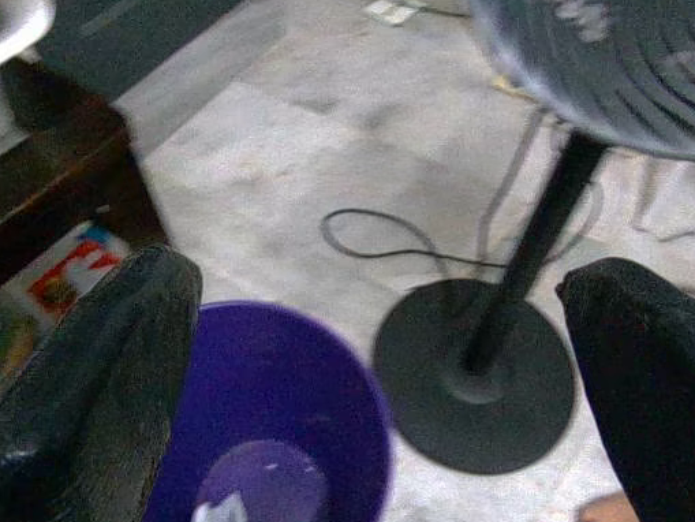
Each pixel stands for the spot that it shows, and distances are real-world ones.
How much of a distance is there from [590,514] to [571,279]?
0.737m

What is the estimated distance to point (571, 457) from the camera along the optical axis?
2.534 feet

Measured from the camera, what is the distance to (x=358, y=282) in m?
0.918

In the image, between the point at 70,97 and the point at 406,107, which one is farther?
the point at 406,107

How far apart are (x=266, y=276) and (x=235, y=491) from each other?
0.335 meters

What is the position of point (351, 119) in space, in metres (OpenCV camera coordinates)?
(0.008, -0.283, 1.113)

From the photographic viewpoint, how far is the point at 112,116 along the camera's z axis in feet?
1.653

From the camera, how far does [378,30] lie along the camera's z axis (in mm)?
1267

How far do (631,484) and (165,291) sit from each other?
7.5 cm

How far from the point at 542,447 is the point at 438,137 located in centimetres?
59.8

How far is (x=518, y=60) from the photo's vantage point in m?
0.304

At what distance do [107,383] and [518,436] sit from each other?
78.8 cm

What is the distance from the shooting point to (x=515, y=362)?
827mm

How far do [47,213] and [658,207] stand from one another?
3.165 ft

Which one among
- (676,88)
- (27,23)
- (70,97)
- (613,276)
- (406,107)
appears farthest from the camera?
(406,107)

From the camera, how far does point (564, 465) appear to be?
0.767 metres

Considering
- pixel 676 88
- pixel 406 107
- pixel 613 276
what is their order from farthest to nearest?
pixel 406 107 > pixel 676 88 > pixel 613 276

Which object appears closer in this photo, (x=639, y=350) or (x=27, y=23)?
(x=639, y=350)

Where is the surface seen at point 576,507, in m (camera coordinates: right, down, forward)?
(0.300, 0.322, 0.737)

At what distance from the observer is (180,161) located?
1042mm

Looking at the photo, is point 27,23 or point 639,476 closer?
point 639,476

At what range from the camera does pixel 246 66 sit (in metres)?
1.191

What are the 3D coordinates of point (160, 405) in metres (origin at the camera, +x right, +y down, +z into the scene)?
(-0.029, 0.022, 0.085)
